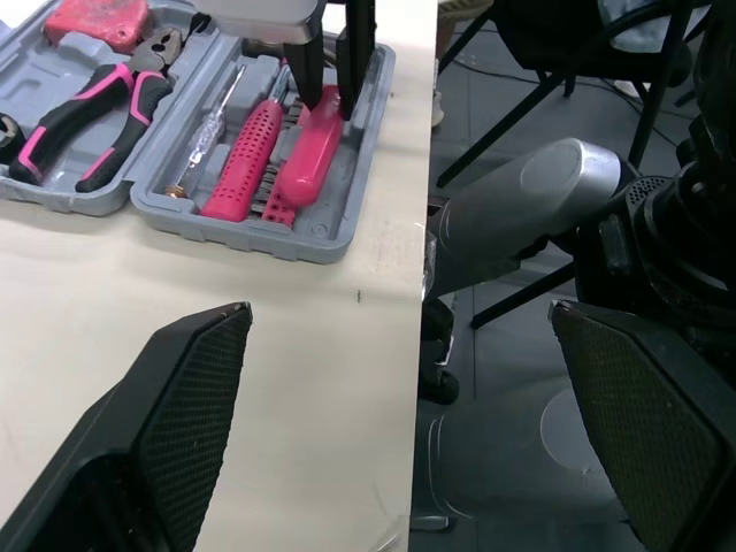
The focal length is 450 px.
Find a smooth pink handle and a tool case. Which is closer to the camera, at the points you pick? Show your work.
Smooth pink handle: at (228, 204), depth ≈ 23.3 cm
Tool case: at (41, 75), depth ≈ 28.1 cm
Depths: 23.3 < 28.1
Closer: smooth pink handle
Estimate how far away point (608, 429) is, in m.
0.08
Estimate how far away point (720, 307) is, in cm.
25.6
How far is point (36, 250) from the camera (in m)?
0.23
